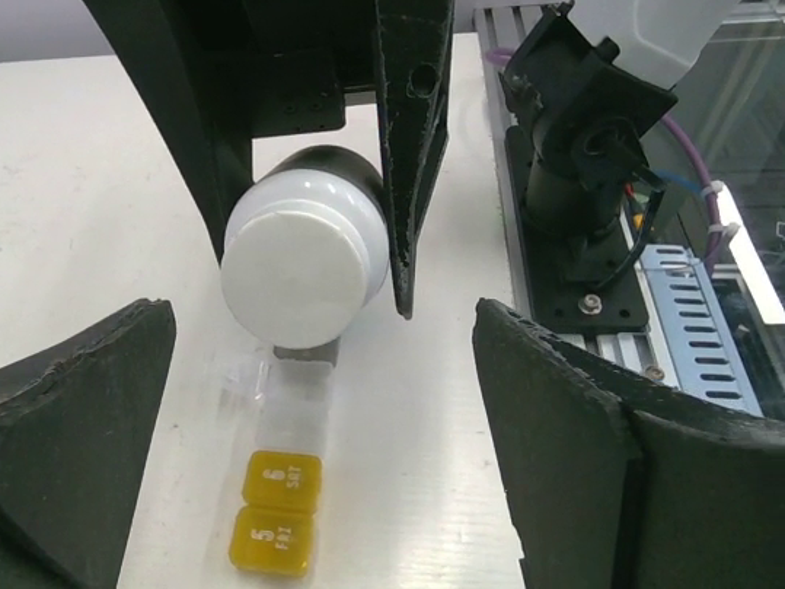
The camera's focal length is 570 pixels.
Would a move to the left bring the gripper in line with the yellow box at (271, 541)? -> yes
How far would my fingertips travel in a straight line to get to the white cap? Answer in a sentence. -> The gap between the jaw tips and the white cap is about 0.014m.
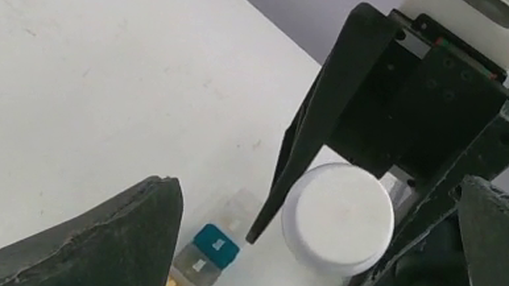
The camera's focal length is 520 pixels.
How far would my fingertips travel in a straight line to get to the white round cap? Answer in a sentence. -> The gap between the jaw tips and the white round cap is about 0.058m.
